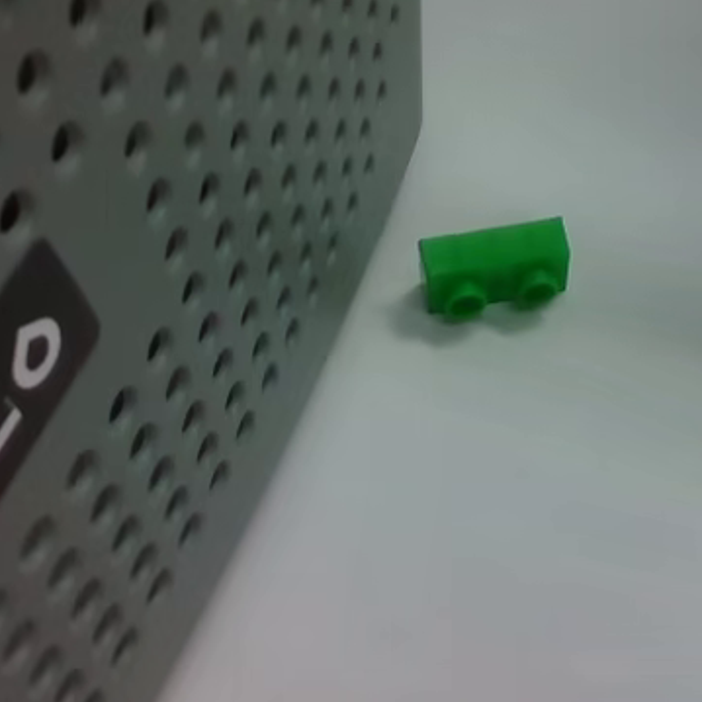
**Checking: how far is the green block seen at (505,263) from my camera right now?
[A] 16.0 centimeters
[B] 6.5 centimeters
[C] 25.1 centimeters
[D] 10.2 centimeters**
[C]

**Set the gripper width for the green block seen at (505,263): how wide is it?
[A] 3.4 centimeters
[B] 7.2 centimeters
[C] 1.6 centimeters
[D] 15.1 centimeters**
[C]

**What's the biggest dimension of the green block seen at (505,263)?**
3.1 centimeters

